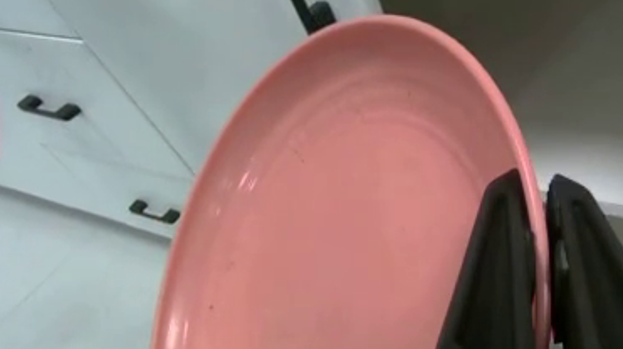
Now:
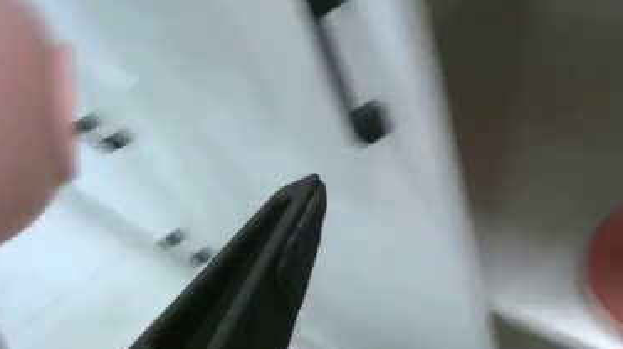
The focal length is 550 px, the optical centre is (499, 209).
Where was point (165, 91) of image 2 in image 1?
[118, 42]
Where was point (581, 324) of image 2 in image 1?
hidden
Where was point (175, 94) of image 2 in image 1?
[129, 42]
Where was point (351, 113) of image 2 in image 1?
[302, 6]
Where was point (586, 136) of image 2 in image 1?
[497, 30]
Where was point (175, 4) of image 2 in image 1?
out of view
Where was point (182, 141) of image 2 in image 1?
[138, 92]
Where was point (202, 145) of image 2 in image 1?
[160, 88]
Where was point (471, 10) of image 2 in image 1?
out of view
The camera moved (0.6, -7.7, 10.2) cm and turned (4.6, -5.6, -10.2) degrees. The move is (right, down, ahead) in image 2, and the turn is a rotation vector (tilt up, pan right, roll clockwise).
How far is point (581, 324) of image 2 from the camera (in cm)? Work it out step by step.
Match in image 1: hidden, so can't triangulate
Depth ~ 40.6 cm
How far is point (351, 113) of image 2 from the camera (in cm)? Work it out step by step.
Match in image 1: (302, 6)
Lens distortion: small
With the camera's turn undone = (302, 6) rotated by (-4.6, 5.6, 10.2) degrees = (398, 34)
Shift in y = 34 - 113 = -79 px
Pixels from centre = 34 - 209 = -175 px
Depth = (focal length * move down - pixels from centre * move ahead) / shift = (550 * (-7.7) - (-175) * 10.2) / (-79) = (-4235 - (-1785)) / (-79) = -2450 / (-79) = 31.0 cm
